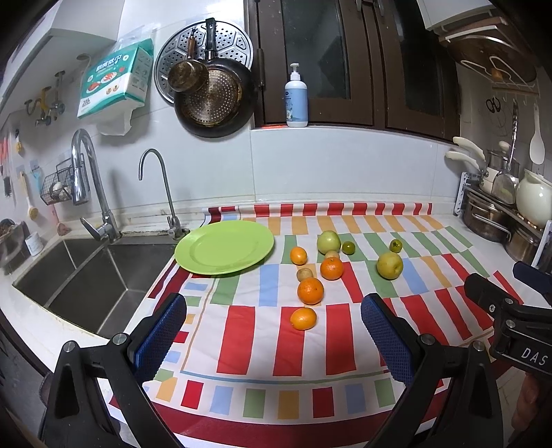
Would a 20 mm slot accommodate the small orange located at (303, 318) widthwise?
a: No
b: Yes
a
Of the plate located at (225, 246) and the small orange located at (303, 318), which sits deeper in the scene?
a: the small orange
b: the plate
b
